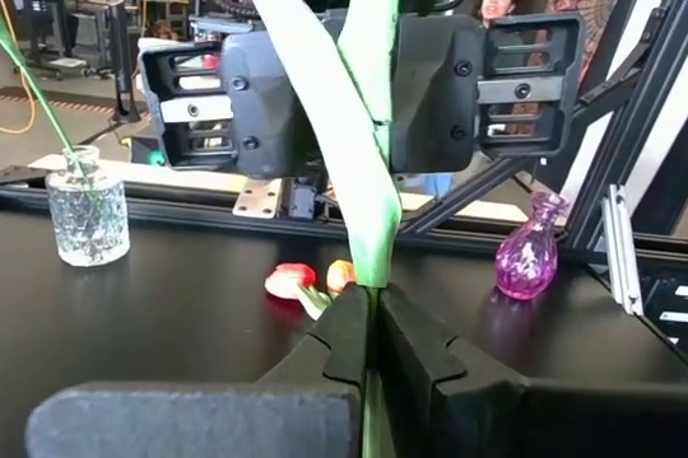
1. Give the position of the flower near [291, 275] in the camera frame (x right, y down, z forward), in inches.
[-1.6, 1.6, 15.2]
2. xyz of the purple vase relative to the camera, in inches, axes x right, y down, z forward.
[7.8, 0.9, 16.7]
